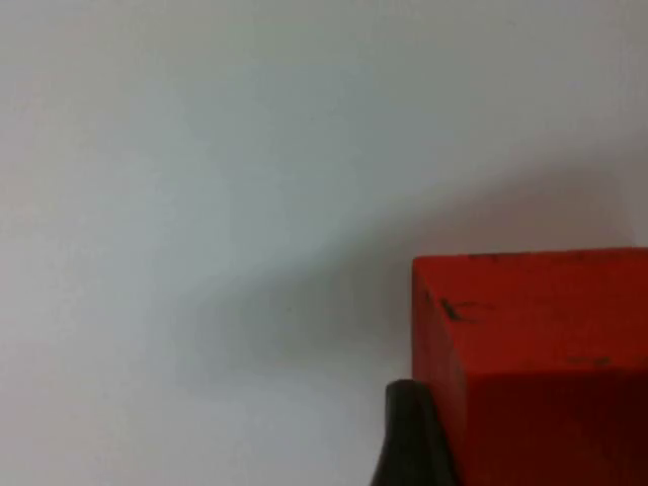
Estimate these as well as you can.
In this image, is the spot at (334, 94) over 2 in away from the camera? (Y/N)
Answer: Y.
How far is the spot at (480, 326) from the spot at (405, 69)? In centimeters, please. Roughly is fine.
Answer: ~5 cm
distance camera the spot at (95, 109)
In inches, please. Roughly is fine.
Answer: Maybe 5 in.
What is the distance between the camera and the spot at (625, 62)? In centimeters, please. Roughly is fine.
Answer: 12 cm or so.
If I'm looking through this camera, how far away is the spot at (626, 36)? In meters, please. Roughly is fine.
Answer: Approximately 0.12 m.
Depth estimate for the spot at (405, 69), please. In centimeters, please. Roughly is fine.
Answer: Maybe 12 cm.
